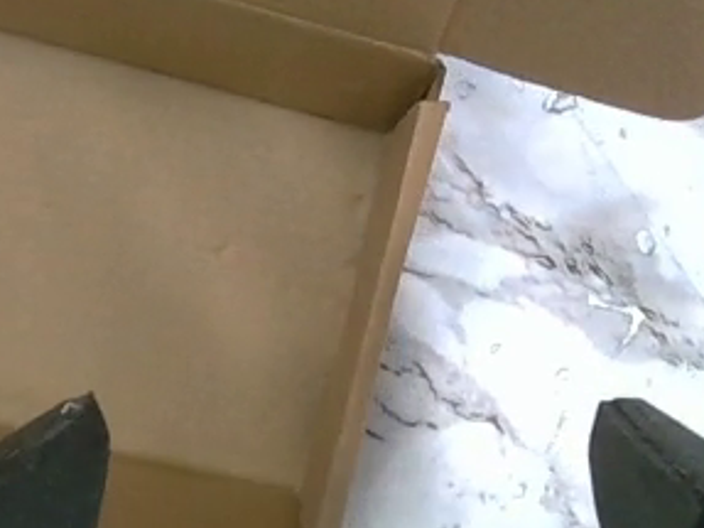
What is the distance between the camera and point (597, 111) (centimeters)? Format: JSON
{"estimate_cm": 24.2}

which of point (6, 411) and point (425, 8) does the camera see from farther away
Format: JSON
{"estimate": "point (6, 411)"}

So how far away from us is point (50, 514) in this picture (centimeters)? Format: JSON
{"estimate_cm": 12.2}

